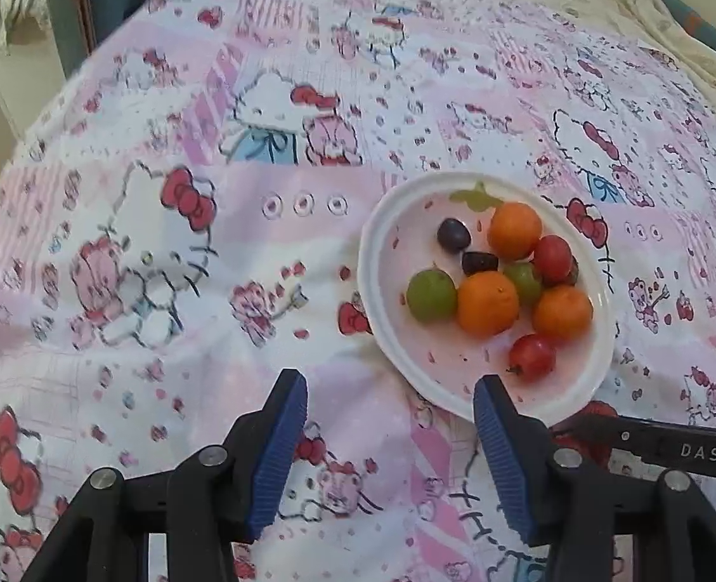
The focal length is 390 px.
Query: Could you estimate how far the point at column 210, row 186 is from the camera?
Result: approx. 24.6 centimeters
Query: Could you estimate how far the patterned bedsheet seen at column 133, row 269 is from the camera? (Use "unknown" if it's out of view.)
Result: approx. 21.7 centimeters
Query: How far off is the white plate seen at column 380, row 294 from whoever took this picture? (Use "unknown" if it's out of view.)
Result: approx. 24.3 centimeters
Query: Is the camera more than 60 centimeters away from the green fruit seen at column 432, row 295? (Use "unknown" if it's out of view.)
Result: no
